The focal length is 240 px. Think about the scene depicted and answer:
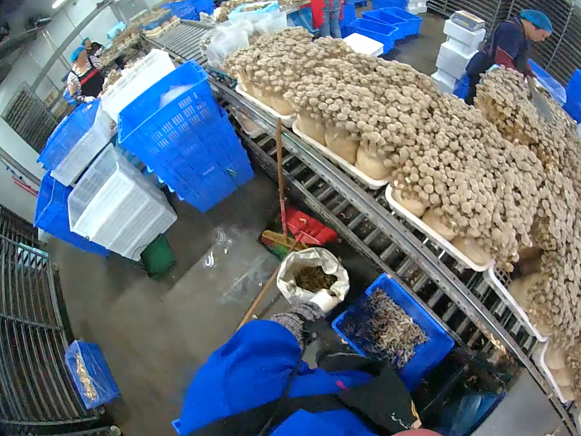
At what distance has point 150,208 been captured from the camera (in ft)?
5.366

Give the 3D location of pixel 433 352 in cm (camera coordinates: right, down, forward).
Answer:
(77.9, 75.2, 102.5)

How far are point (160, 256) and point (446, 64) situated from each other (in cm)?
305.4

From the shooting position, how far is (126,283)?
163.8cm

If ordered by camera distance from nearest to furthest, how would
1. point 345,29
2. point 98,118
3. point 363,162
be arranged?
point 363,162 → point 98,118 → point 345,29

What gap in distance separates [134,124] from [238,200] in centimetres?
91.1

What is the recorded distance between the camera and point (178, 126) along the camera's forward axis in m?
1.164

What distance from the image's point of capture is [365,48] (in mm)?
1426

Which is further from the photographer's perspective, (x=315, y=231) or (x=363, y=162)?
(x=315, y=231)

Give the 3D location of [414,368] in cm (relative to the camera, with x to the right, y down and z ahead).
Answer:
(68.1, 85.7, 104.6)

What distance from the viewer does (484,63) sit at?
936mm

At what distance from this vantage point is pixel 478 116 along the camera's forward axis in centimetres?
58.8

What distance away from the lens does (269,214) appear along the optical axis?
5.810ft

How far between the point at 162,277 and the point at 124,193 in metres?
0.705

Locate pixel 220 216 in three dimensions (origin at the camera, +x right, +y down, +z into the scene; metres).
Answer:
(-0.519, -0.015, 1.770)

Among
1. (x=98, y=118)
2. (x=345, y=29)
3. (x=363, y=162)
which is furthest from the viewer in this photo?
(x=345, y=29)

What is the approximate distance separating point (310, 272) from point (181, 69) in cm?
147.9

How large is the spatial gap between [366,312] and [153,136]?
5.117 ft

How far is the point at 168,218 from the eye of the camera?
1789 mm

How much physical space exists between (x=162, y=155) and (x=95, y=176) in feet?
2.625

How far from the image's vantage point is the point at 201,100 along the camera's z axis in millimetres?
1125

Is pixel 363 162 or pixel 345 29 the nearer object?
pixel 363 162

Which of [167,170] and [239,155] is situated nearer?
[167,170]
